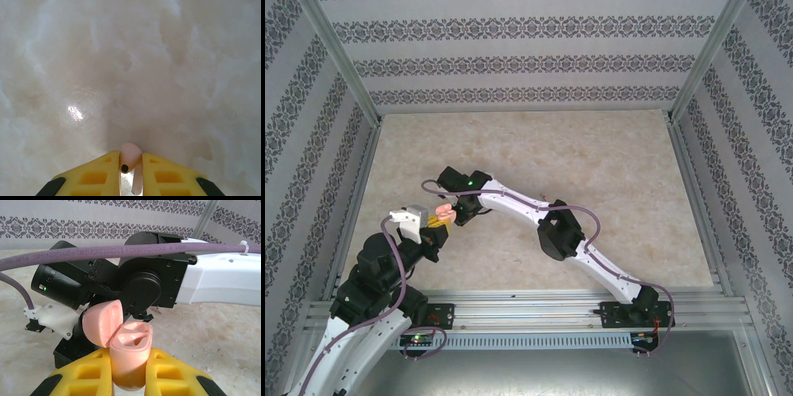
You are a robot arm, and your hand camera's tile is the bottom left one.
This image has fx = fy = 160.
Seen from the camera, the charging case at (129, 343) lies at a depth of 0.088 m.
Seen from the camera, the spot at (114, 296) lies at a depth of 0.166 m.
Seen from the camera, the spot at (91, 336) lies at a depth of 0.081 m.
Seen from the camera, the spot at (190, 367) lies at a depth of 0.069 m.
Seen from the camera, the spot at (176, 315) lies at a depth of 0.494 m.
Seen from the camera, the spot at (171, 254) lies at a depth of 0.144 m.
